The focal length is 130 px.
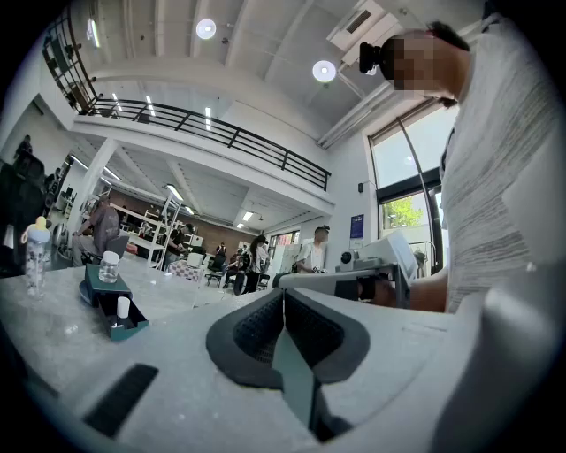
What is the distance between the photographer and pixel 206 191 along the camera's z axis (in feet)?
13.030

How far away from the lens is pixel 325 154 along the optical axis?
13.060ft

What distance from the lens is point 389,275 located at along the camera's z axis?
0.417ft

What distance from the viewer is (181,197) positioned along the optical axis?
391.1 cm

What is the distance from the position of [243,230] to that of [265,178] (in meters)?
4.101

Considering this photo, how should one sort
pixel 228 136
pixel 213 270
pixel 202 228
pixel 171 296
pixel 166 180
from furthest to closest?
pixel 202 228
pixel 213 270
pixel 166 180
pixel 228 136
pixel 171 296

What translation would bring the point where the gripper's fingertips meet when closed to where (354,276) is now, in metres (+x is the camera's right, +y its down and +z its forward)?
(0.061, -0.002, 0.005)

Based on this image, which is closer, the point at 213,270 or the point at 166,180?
the point at 166,180

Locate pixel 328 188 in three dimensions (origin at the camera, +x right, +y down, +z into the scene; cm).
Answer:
(132.0, -103.3, 366.1)

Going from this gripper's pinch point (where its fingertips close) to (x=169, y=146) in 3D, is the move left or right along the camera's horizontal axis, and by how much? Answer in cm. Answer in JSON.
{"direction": "left", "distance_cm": 219.2}

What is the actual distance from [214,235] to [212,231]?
231 mm

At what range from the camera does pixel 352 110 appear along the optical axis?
2.520 m

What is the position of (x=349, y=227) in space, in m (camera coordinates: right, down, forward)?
(1.432, 0.087, 2.671)

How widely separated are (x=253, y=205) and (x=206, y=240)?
126.97 inches

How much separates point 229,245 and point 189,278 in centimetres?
360.9

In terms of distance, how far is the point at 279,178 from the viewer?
2711mm

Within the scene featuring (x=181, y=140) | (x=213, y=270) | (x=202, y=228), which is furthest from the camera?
(x=202, y=228)

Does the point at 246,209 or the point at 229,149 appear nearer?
the point at 229,149

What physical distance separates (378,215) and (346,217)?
685 mm

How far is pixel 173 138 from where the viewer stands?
1854 millimetres

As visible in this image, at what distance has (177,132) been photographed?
1890 millimetres

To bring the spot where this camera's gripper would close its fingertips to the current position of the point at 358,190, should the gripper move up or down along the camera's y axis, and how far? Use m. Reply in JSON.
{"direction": "up", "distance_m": 0.776}

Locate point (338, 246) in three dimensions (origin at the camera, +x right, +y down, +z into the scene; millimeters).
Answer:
(1228, 503, 2801)

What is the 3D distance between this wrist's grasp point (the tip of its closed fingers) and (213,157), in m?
2.851

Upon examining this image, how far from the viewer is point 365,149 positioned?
2722 mm

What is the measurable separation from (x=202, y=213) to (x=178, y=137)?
4564 millimetres

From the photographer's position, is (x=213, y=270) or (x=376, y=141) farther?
(x=213, y=270)
